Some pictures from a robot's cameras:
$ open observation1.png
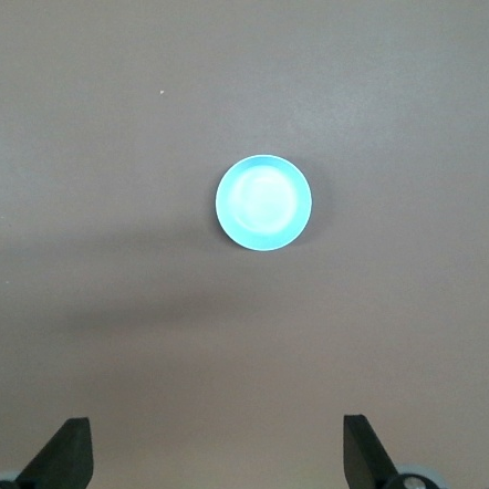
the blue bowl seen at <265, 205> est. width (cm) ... 12.6
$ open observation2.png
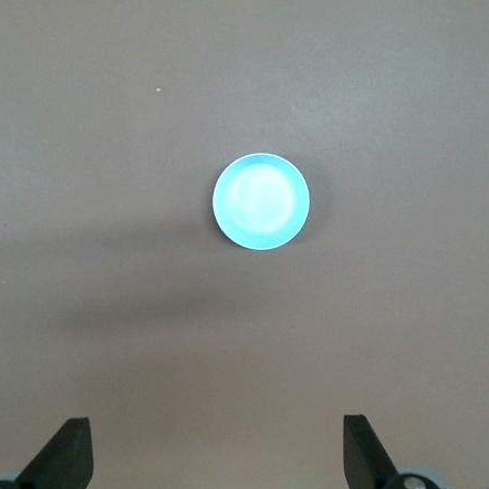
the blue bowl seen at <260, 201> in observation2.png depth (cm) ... 56.2
